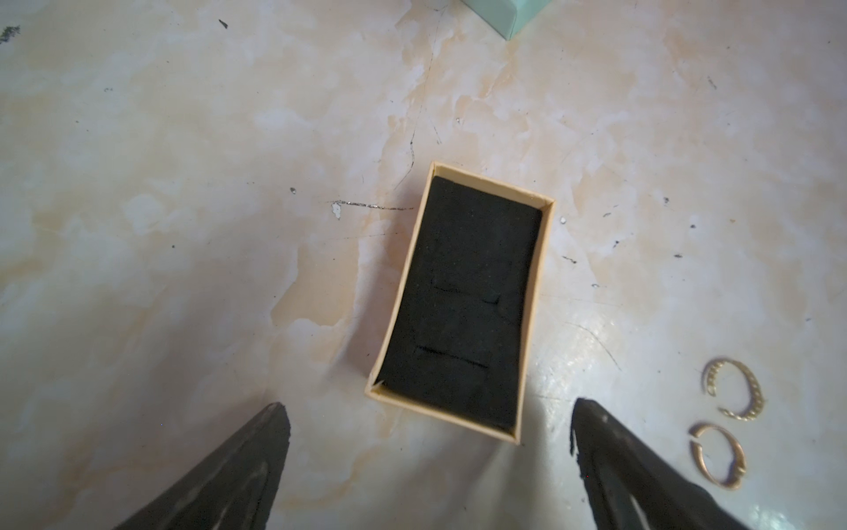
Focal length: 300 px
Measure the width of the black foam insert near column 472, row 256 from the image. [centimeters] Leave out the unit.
3.9

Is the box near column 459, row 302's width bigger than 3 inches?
No.

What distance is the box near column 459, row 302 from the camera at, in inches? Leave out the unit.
3.8

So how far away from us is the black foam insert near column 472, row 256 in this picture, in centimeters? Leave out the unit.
10.1

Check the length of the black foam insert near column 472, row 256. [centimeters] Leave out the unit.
6.8

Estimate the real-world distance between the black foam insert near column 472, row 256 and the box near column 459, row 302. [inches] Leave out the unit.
0.6

